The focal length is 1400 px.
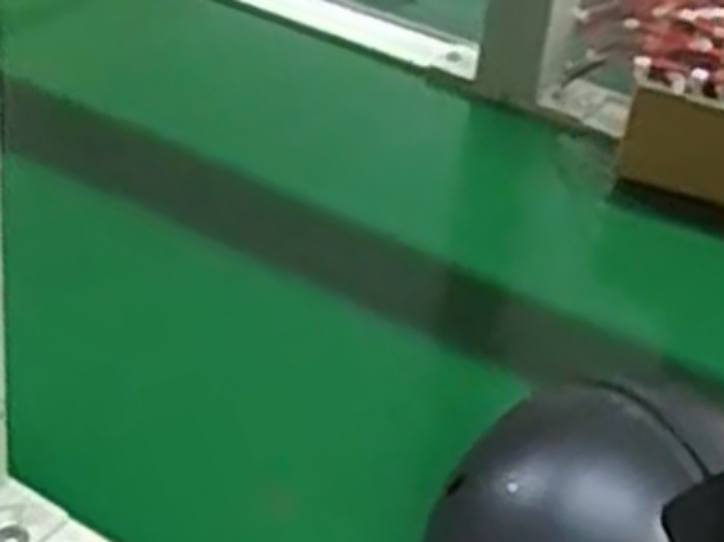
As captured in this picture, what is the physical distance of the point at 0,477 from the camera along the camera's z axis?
477 mm

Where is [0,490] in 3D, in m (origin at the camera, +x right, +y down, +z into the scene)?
(-0.120, 0.073, 0.475)

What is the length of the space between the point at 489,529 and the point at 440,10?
21.59 inches

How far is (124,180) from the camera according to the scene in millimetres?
679

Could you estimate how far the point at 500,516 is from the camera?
1.487 ft

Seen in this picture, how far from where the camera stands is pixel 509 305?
2.270 feet

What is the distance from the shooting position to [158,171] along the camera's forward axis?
678mm

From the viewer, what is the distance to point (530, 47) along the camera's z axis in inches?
30.24

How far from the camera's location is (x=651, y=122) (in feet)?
2.303

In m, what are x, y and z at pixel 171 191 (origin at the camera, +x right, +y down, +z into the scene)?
(-0.093, -0.039, 0.684)

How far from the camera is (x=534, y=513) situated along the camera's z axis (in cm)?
44.9

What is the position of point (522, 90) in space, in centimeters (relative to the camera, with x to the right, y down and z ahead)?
(9.0, -10.1, 78.1)

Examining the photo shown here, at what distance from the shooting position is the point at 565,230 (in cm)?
82.9
